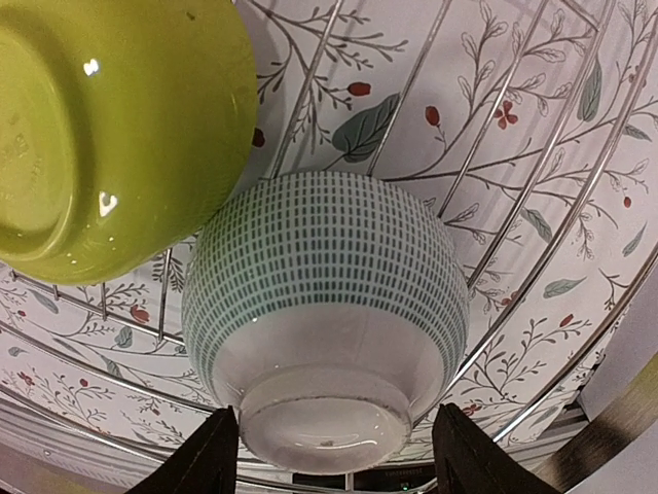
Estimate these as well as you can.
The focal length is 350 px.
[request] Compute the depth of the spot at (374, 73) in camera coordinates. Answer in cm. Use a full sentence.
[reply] The spot at (374, 73) appears at a camera distance of 12.0 cm.
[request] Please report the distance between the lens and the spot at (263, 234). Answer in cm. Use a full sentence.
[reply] Looking through the camera, the spot at (263, 234) is about 9.5 cm away.
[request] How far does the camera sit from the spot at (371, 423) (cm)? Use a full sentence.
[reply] The camera depth at the spot at (371, 423) is 8.1 cm.
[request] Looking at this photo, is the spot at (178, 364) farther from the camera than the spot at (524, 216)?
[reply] Yes
